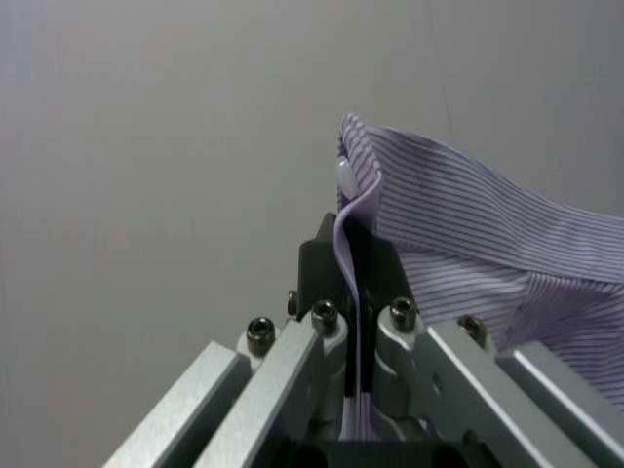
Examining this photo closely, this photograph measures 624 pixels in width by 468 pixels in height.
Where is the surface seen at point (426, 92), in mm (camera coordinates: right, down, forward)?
(242, -222, 651)

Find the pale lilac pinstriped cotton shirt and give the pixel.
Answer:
(468, 234)

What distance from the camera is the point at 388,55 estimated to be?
0.667 metres

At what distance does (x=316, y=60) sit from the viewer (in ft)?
2.283

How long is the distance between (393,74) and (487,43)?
18.6cm

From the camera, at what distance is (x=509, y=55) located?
62.7 cm

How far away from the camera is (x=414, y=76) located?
656 mm

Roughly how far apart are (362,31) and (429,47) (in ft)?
0.467

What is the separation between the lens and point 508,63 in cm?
62.6

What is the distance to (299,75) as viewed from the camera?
0.693 m

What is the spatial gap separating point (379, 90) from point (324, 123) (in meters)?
0.128

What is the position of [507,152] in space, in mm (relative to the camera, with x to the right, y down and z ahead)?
(392, -123, 621)

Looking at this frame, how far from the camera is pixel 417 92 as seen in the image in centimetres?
65.4

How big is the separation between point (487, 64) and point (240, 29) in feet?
1.757

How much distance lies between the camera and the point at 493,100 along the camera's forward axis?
62.5 cm
